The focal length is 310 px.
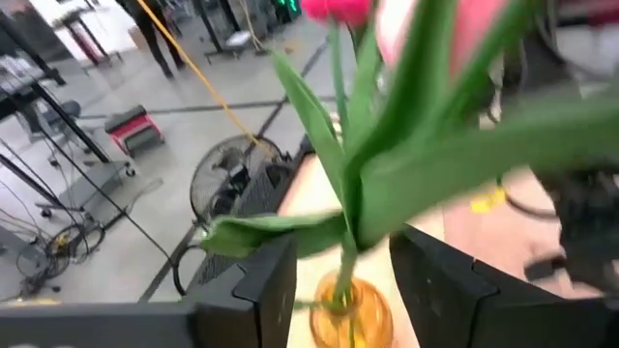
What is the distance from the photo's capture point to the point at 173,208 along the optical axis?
2.26 metres

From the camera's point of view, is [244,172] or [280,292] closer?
[280,292]

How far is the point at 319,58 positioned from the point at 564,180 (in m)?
3.70

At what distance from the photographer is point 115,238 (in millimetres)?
2176

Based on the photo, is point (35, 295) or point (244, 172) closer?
point (244, 172)

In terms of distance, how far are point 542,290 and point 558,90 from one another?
0.39 metres

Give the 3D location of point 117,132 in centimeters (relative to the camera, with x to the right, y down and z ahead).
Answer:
(-179.6, -40.9, 286.9)

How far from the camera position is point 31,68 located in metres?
2.13

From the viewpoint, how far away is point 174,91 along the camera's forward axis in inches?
161.10

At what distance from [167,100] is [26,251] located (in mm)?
2369

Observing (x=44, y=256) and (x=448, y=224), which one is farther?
(x=44, y=256)

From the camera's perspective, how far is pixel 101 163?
281.4 centimetres

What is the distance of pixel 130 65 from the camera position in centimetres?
525.5

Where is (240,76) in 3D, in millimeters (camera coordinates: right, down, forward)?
(-898, -1260, 3922)

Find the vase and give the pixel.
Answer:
[353, 309]

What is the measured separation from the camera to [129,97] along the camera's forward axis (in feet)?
14.26

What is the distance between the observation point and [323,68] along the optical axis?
3513 mm

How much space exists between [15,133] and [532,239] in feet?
16.03
